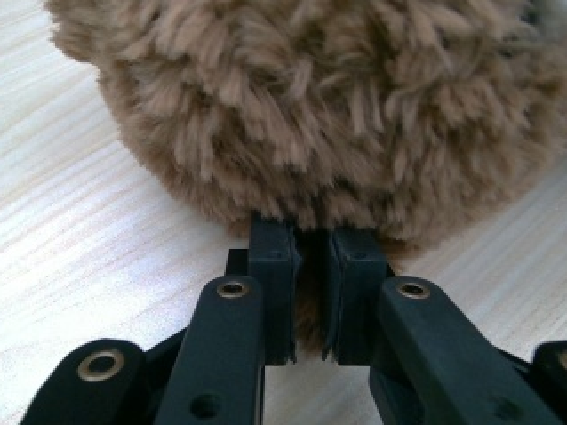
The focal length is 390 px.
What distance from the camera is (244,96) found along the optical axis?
0.067 m

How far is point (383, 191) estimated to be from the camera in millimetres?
78

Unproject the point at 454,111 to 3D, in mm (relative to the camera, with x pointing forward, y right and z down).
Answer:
(66, 29, -17)

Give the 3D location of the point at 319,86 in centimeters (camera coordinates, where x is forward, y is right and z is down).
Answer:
(6.6, 0.6, -2.1)

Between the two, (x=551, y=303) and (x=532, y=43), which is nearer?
(x=532, y=43)

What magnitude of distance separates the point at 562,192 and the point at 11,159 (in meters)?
0.202

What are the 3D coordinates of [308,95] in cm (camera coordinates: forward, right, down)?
(6.7, 0.4, -2.0)

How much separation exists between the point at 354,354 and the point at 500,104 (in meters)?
0.054

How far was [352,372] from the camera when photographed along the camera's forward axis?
104 mm

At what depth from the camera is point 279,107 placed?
0.225 ft

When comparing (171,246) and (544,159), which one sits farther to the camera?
(171,246)

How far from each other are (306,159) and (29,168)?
0.124m

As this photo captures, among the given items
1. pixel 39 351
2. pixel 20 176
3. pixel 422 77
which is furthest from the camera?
pixel 20 176

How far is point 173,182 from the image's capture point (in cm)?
8.8

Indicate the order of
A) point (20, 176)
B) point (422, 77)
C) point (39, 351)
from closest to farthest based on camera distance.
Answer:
point (422, 77), point (39, 351), point (20, 176)

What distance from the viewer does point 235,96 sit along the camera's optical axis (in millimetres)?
67

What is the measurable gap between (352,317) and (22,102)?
0.553 feet

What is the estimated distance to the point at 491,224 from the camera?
12.7 centimetres

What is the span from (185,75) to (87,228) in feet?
0.272

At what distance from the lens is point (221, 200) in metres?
0.088

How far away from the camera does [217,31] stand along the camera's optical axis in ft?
0.207

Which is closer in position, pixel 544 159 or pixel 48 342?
pixel 544 159
